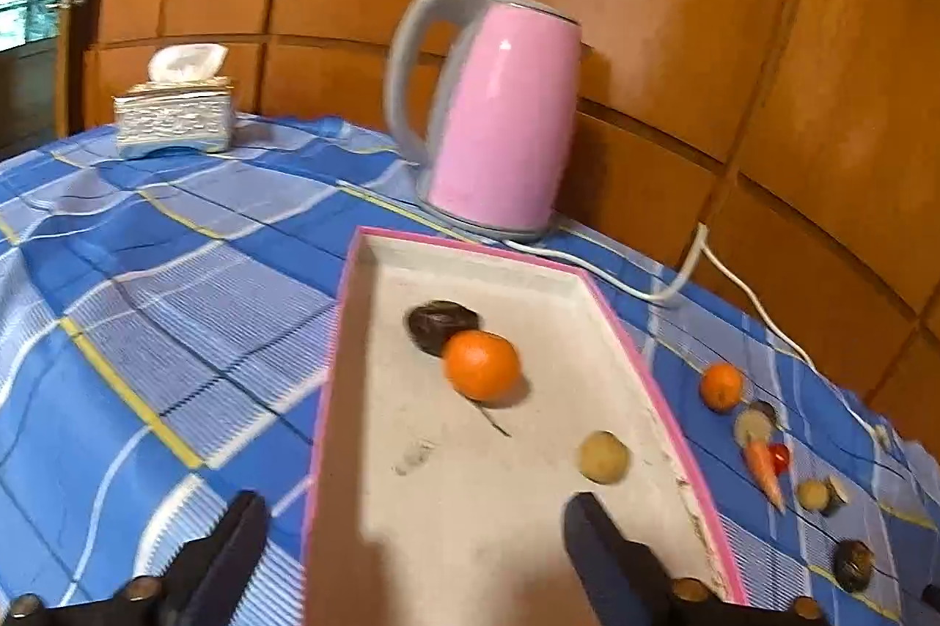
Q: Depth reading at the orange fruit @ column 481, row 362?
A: Roughly 8.8 in.
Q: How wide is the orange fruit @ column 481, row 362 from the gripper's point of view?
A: Roughly 1.6 in.
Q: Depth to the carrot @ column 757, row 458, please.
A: Roughly 9.9 in.
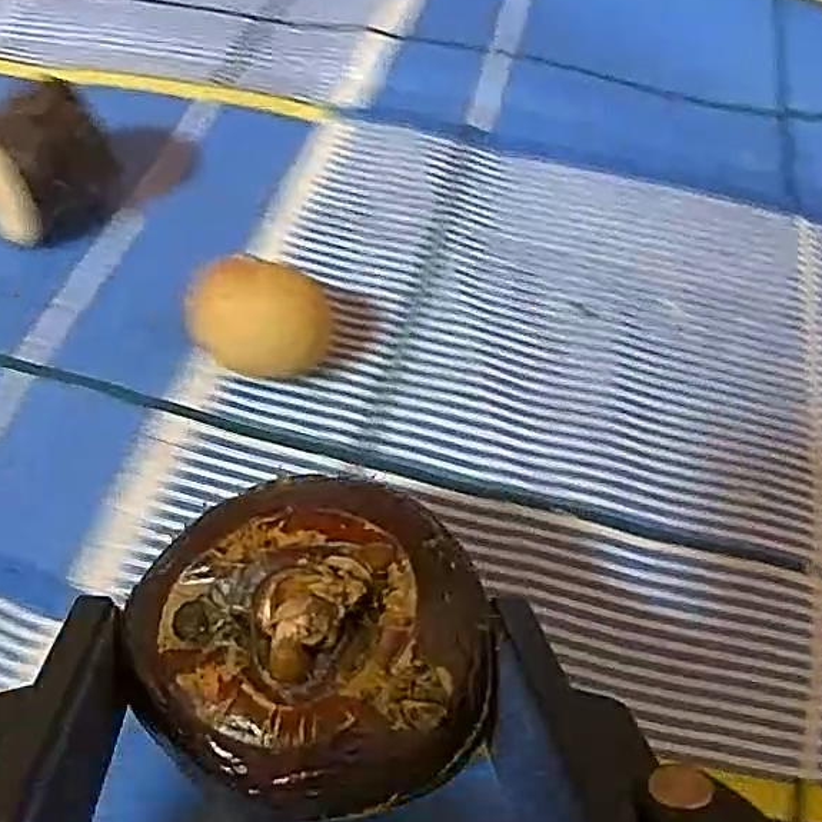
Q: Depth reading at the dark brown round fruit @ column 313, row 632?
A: Roughly 3.7 in.
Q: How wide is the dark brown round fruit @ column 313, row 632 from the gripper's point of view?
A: Roughly 1.7 in.
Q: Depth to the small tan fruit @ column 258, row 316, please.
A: Roughly 6.6 in.
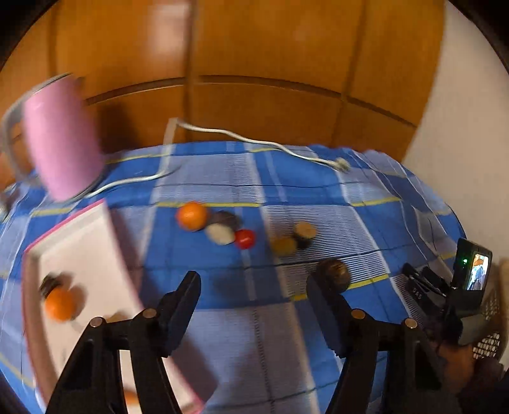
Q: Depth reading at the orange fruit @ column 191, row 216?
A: Roughly 9.2 in.
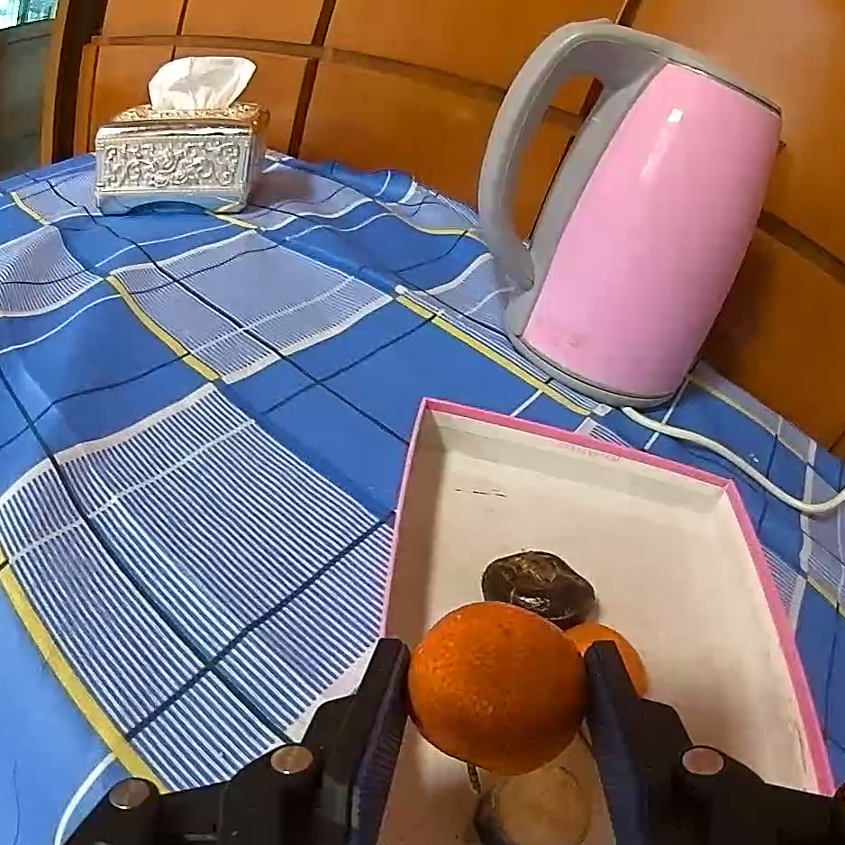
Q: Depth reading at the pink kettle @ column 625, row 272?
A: Roughly 12.1 in.
